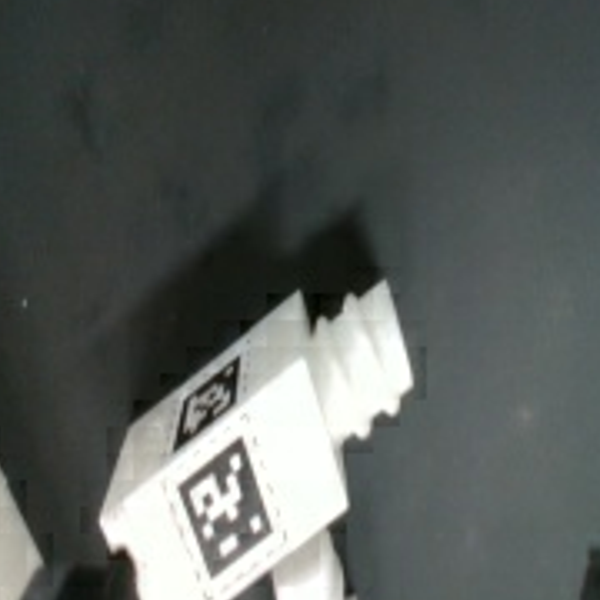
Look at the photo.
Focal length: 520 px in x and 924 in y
point-to-point distance the spot at (85, 21)–the leg seen at (258, 455) ... 83 mm
the spot at (521, 308)-the leg seen at (258, 455) closer to camera ... The leg seen at (258, 455)
the spot at (465, 11) camera distance ... 153 mm
line length the spot at (521, 308) to the spot at (571, 118) ... 37 mm
the spot at (108, 81) z-depth ... 154 mm
